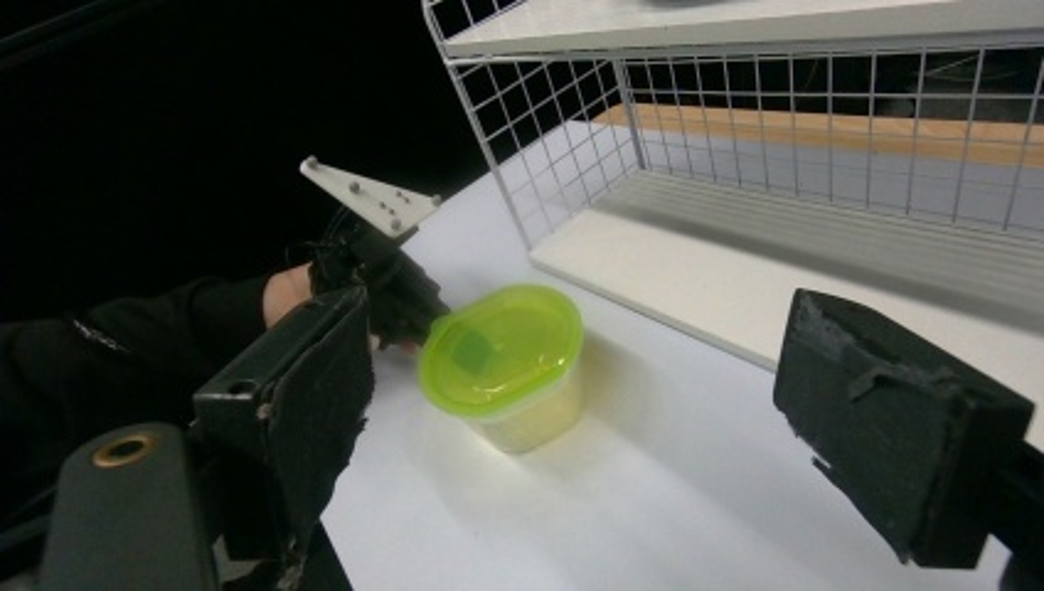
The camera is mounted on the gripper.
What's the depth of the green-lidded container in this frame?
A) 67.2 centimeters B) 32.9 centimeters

B) 32.9 centimeters

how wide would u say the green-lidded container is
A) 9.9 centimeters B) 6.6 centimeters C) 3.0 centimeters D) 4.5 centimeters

A) 9.9 centimeters

